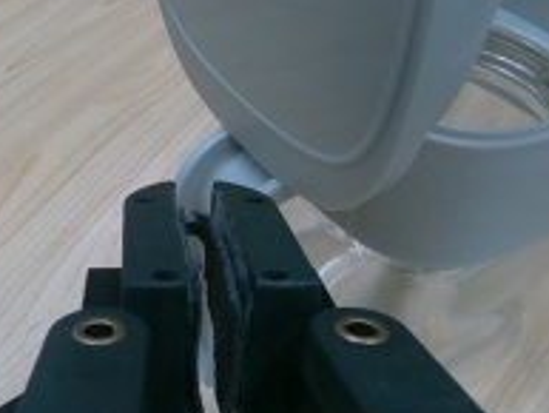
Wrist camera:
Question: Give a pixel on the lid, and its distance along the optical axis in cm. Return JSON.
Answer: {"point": [322, 18], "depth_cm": 10.1}

